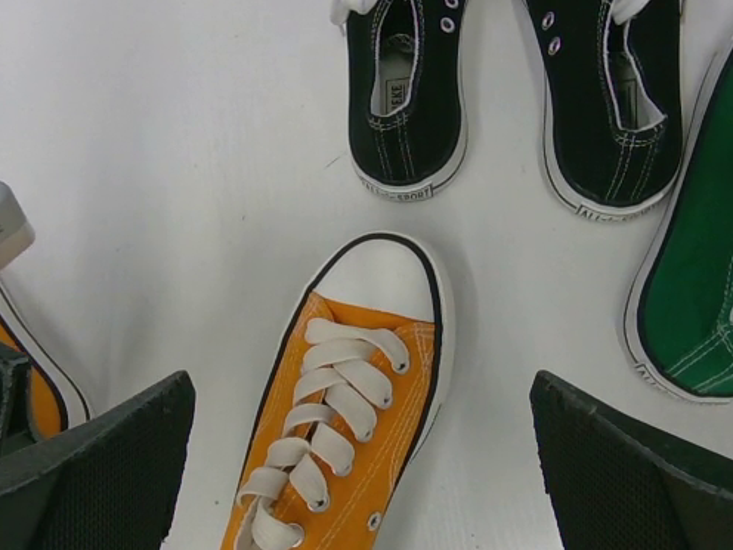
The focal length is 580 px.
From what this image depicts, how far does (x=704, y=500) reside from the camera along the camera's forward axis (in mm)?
72

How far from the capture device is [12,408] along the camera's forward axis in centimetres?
21.0

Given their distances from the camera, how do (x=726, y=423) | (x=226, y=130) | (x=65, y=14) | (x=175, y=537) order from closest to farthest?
(x=726, y=423) → (x=175, y=537) → (x=226, y=130) → (x=65, y=14)

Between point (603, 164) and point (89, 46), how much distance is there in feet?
1.223

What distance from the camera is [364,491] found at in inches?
9.20

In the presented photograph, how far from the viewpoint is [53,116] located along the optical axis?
414 millimetres

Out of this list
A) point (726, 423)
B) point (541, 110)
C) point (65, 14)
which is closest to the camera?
point (726, 423)

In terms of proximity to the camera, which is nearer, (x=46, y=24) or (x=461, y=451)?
(x=461, y=451)

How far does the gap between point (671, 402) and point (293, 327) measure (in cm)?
18.2

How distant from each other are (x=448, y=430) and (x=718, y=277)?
13.6cm

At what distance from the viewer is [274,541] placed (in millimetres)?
212

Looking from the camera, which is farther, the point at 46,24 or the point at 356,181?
the point at 46,24

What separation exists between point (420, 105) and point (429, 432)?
156mm

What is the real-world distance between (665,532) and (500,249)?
9.14 inches

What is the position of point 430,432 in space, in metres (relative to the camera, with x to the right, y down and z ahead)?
(0.032, 0.078, 0.282)

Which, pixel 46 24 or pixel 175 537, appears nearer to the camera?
pixel 175 537

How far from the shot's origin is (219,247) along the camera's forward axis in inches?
13.62

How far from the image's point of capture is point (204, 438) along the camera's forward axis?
0.308 m

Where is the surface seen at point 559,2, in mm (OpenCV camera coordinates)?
(96, -136, 294)

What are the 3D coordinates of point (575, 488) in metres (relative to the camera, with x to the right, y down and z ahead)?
(0.043, 0.044, 0.115)

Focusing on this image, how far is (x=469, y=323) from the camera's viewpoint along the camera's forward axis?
29.6 centimetres

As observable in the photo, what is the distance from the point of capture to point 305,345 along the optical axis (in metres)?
0.273

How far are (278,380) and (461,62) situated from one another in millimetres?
213
